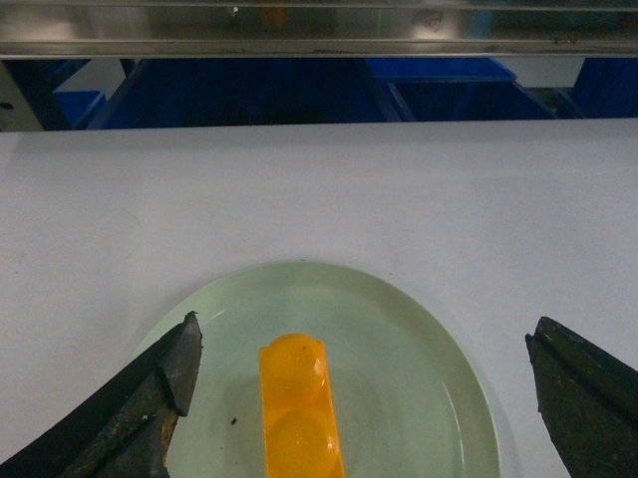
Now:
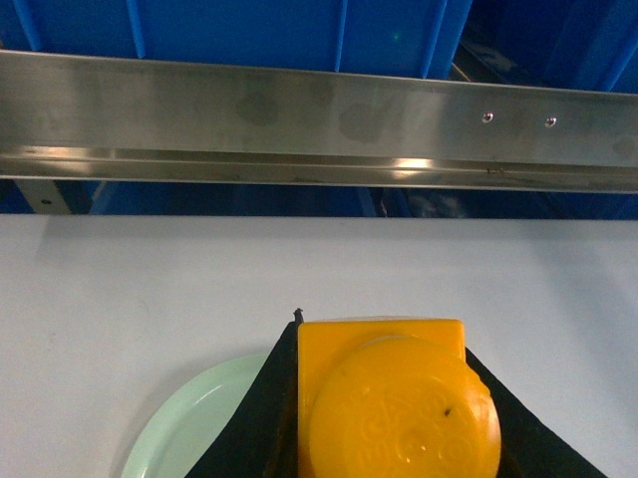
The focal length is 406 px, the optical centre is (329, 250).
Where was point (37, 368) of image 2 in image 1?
[1, 291]
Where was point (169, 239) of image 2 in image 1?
[166, 152]
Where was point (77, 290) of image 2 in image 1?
[53, 206]
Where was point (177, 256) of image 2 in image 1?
[176, 168]
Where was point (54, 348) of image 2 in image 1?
[23, 268]
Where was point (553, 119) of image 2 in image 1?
out of view
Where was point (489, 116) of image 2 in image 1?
out of view
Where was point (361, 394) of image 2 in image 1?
moved
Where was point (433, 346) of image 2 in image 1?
on the gripper
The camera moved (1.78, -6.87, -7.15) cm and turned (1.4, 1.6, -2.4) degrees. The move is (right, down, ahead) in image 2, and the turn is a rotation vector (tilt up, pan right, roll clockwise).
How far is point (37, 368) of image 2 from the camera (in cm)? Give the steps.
In image 1: (1, 291)
Lens distortion: small
Without the rotation = (1, 291) rotated by (-1.4, -1.6, 2.4) degrees = (-21, 288)
Shift in y = 288 - 368 = -80 px
Pixels from centre = 288 - 250 = 38 px
Depth = (focal length * move down - pixels from centre * move ahead) / shift = (406 * (-6.87) - 38 * (-7.15)) / (-80) = (-2789.22 - (-271.7)) / (-80) = -2517.52 / (-80) = 31.5 cm
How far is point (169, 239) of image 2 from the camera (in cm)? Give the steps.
In image 1: (166, 152)
Lens distortion: small
Without the rotation = (166, 152) rotated by (-1.4, -1.6, 2.4) degrees = (158, 154)
Shift in y = 154 - 239 = -85 px
Pixels from centre = 154 - 250 = -96 px
Depth = (focal length * move down - pixels from centre * move ahead) / shift = (406 * (-6.87) - (-96) * (-7.15)) / (-85) = (-2789.22 - 686.4) / (-85) = -3475.62 / (-85) = 40.9 cm
